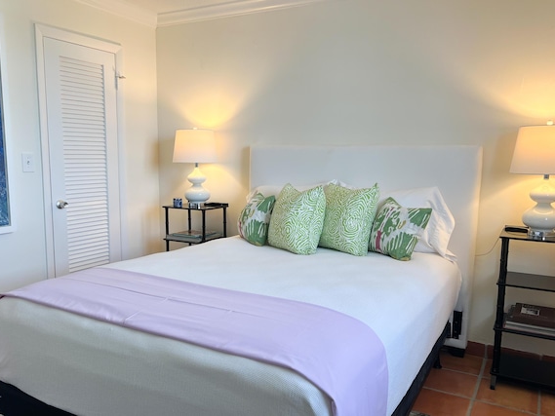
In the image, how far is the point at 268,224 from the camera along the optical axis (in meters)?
2.86

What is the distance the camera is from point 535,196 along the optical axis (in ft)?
8.01

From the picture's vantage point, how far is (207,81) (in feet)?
12.1

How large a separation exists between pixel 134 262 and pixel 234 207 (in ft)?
4.74

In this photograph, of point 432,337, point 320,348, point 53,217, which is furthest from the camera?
point 53,217

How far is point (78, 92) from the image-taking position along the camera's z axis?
3210 millimetres

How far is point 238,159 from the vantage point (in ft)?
11.8

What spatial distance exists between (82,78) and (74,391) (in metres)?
2.41

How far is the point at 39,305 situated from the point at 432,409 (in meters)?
1.90

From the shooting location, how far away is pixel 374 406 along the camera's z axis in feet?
4.50

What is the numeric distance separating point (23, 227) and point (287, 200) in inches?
68.4

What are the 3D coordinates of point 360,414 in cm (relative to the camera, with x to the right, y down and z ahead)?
(24, 59, 127)

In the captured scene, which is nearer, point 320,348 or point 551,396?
point 320,348

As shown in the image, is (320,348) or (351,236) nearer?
(320,348)

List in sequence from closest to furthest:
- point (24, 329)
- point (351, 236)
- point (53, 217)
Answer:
point (24, 329) < point (351, 236) < point (53, 217)

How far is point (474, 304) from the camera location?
285 centimetres

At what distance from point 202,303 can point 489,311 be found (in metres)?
2.00

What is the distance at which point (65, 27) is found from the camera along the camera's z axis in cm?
310

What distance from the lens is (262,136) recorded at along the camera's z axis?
3.47 meters

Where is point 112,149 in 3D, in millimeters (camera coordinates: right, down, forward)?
(-1299, -461, 3504)

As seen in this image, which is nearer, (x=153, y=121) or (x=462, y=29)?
(x=462, y=29)

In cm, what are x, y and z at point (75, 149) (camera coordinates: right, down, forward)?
(-146, -42, 322)

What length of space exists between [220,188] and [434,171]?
173 centimetres
